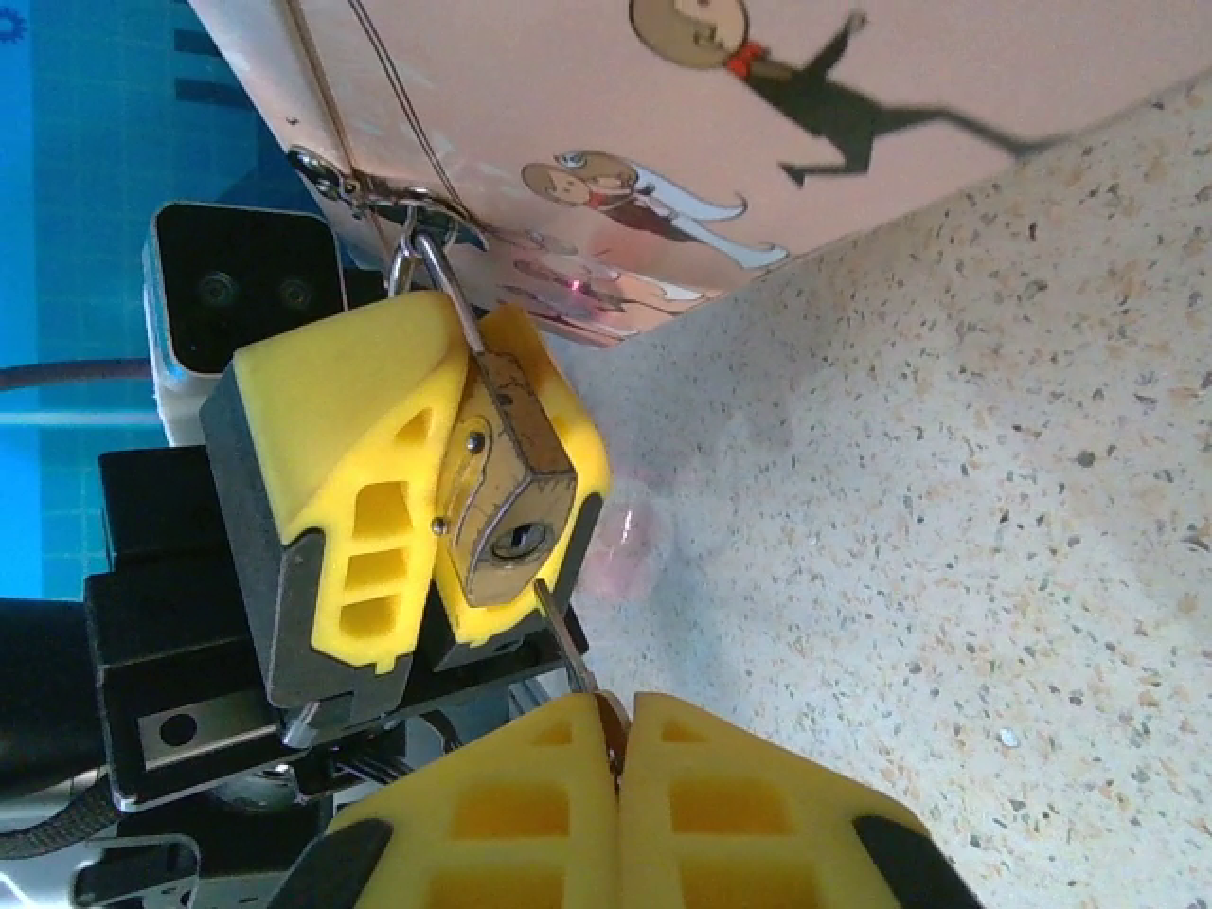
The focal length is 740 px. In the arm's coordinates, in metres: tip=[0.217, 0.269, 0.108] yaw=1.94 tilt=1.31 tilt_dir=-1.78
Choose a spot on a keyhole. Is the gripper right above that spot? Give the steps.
Keyhole: at (514, 542)
Spot straight below the gripper: (1195, 682)
Gap right in the picture ≈ -0.017 m
Gap up in the picture ≈ 0.025 m
Picture right, in the arm's axes = (cos(yaw), sin(yaw)) = (cos(1.94), sin(1.94)) = (-0.361, 0.933)
Picture up, in the arm's axes = (-sin(yaw), cos(yaw)) = (-0.933, -0.361)
Move = gap right · picture right + gap up · picture up = -0.017 · (-0.361, 0.933) + 0.025 · (-0.933, -0.361) = (-0.017, -0.025) m
New position = tip + move = (0.217, 0.269) + (-0.017, -0.025) = (0.200, 0.244) m
Distance to move = √((-0.017)² + (-0.025)²) = 0.030 m
Lined up (within 0.02 m)? 0.030 ≥ 0.02, so no
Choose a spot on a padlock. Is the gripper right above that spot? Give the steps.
Padlock: at (508, 476)
Spot straight below the gripper: (1195, 682)
Gap right in the picture ≈ -0.008 m
Gap up in the picture ≈ 0.034 m
Picture right, in the arm's axes = (cos(yaw), sin(yaw)) = (cos(1.94), sin(1.94)) = (-0.361, 0.933)
Picture up, in the arm's axes = (-sin(yaw), cos(yaw)) = (-0.933, -0.361)
Move = gap right · picture right + gap up · picture up = -0.008 · (-0.361, 0.933) + 0.034 · (-0.933, -0.361) = (-0.029, -0.020) m
New position = tip + move = (0.217, 0.269) + (-0.029, -0.020) = (0.188, 0.249) m
Distance to move = √((-0.029)² + (-0.020)²) = 0.035 m
Lined up (within 0.02 m)? 0.035 ≥ 0.02, so no
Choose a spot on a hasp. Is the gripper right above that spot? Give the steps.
Hasp: at (381, 186)
Spot straight below the gripper: (1195, 682)
Gap right in the picture ≈ -0.036 m
Gap up in the picture ≈ 0.086 m
Picture right, in the arm's axes = (cos(yaw), sin(yaw)) = (cos(1.94), sin(1.94)) = (-0.361, 0.933)
Picture up, in the arm's axes = (-sin(yaw), cos(yaw)) = (-0.933, -0.361)
Move = gap right · picture right + gap up · picture up = -0.036 · (-0.361, 0.933) + 0.086 · (-0.933, -0.361) = (-0.067, -0.065) m
New position = tip + move = (0.217, 0.269) + (-0.067, -0.065) = (0.150, 0.204) m
Distance to move = √((-0.067)² + (-0.065)²) = 0.093 m
Lined up (within 0.02 m)? 0.093 ≥ 0.02, so no
